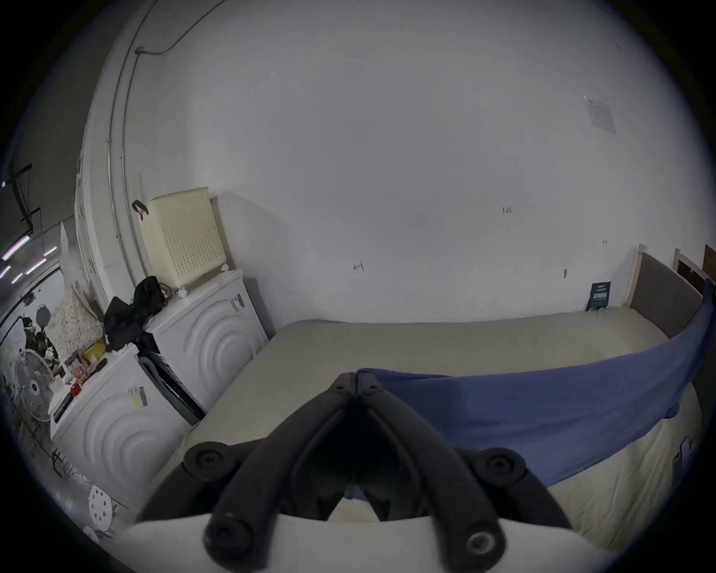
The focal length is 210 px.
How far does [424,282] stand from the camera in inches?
34.36

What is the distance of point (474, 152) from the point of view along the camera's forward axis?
60.1cm

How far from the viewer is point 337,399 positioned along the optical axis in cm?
8.7

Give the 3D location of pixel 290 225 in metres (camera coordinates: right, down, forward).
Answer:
(-0.317, -0.290, 0.932)

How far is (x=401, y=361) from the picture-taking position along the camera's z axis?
0.719m

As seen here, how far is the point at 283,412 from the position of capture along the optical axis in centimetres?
56.8

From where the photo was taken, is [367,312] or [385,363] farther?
[367,312]

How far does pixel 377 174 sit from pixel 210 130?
1.036m

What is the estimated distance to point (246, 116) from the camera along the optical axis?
73.0 cm

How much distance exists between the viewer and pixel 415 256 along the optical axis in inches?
33.04

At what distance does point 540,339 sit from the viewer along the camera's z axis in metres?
0.610

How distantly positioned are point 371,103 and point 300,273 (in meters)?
0.843

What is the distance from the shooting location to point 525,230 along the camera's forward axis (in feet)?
2.155

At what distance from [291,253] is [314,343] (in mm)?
443

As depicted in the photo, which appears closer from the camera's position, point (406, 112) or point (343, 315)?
point (406, 112)

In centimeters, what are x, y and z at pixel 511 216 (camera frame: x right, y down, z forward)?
(59.8, -27.9, 65.6)

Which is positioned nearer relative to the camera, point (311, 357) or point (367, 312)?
point (311, 357)

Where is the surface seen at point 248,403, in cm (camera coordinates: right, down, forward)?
(-38.9, 40.9, 61.0)

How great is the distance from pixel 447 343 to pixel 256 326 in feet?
3.117

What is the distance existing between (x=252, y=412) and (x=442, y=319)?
33.99 inches

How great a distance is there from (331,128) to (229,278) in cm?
82.0
